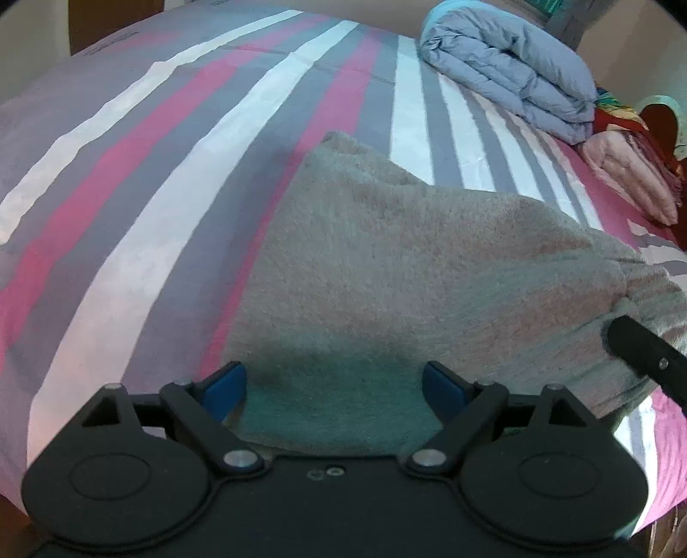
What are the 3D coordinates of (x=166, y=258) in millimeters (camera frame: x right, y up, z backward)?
(-120, 27, -202)

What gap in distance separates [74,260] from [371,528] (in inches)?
9.96

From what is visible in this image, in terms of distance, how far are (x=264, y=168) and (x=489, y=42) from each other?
730 mm

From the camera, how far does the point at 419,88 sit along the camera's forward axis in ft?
1.649

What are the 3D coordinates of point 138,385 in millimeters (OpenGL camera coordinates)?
(-114, -51, -153)

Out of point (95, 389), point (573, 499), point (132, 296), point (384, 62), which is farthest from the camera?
point (384, 62)

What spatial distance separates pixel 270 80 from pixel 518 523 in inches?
20.01

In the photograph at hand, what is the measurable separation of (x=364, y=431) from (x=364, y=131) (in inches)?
13.29

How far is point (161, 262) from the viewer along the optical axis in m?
0.199

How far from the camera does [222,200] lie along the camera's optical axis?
24.2cm

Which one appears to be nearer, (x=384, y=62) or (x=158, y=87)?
(x=158, y=87)

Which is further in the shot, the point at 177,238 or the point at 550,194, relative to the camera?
the point at 550,194

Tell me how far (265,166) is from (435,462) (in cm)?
28.2

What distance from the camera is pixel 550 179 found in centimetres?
46.8

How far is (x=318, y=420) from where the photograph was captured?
147mm

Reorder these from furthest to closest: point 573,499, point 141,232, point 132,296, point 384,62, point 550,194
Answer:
point 384,62 > point 550,194 > point 141,232 > point 132,296 > point 573,499

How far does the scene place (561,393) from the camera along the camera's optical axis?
0.080m

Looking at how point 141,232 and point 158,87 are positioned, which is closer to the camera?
point 141,232

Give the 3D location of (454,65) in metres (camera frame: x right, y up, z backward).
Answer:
(0.291, 0.567, -0.594)

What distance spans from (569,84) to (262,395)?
0.956m

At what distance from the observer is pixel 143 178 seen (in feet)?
0.772

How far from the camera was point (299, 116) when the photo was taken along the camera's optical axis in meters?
0.339

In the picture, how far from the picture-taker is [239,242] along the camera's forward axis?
22.4 cm
